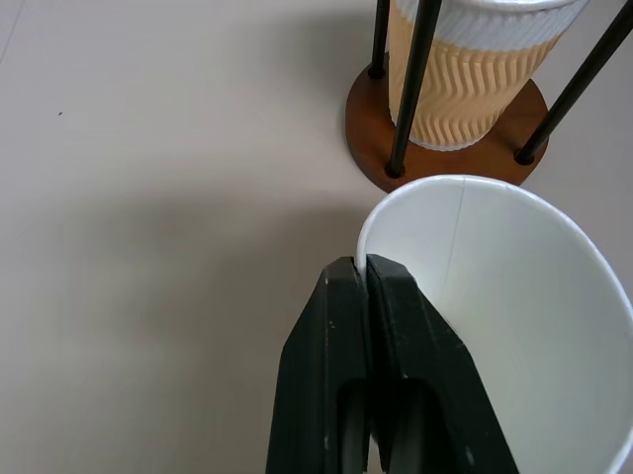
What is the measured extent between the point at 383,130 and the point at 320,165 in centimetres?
3.8

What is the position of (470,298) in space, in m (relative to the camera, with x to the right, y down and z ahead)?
(0.056, 0.022, 0.140)

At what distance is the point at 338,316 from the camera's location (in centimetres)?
6.7

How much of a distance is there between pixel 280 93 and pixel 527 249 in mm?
160

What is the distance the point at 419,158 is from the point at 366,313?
14.4 centimetres

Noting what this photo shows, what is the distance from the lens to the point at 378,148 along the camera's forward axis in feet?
0.663

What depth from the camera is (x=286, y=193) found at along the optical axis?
19.9cm

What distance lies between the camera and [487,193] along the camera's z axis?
0.364ft

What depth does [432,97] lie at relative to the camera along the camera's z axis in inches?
6.68

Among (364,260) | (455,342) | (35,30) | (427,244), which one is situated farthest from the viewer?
(35,30)

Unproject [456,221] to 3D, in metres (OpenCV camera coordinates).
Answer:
(0.043, -0.005, 0.120)

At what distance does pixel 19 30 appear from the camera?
0.253 m

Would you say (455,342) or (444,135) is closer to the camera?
(455,342)

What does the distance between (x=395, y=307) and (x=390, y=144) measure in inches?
5.91

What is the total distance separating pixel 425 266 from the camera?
0.136 metres

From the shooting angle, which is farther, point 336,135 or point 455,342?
point 336,135

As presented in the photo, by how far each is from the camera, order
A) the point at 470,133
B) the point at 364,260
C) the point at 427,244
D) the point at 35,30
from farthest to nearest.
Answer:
the point at 35,30, the point at 470,133, the point at 427,244, the point at 364,260

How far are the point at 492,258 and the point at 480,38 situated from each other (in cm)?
7.7

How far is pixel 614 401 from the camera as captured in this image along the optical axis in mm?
89

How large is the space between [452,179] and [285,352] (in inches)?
2.80

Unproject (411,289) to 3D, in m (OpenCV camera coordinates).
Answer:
(0.018, 0.010, 0.073)

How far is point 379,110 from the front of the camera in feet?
0.690
